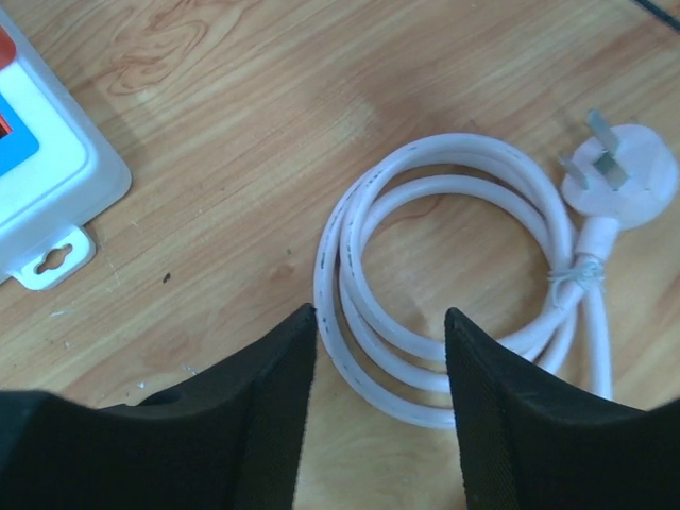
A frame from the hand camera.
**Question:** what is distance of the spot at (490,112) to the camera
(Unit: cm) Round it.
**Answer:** 18 cm.

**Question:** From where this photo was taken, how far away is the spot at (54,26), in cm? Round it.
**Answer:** 19 cm.

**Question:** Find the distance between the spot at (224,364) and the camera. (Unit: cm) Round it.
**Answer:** 10 cm.

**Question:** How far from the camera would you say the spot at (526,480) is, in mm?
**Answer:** 61 mm.

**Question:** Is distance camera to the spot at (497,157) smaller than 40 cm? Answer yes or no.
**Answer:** Yes.

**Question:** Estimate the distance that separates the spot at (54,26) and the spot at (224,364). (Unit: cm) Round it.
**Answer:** 17 cm.

